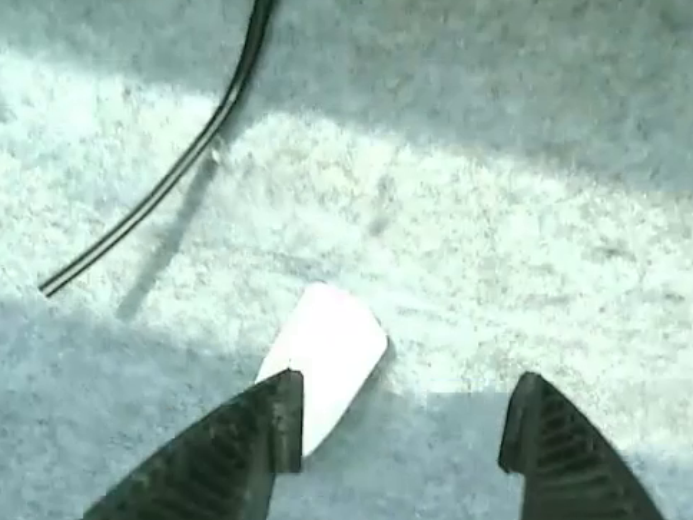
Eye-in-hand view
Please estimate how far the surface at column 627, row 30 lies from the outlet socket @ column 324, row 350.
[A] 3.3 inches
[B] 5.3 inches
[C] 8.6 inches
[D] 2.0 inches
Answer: B
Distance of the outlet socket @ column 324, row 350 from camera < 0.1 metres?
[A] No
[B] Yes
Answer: A
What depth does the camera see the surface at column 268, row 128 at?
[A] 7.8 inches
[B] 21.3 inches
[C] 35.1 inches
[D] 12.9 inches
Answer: A
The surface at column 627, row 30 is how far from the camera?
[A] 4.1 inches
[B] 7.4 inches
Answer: B
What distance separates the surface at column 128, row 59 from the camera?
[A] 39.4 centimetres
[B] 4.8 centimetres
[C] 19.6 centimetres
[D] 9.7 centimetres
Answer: C
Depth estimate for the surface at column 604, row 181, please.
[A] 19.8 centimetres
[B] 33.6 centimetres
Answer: A
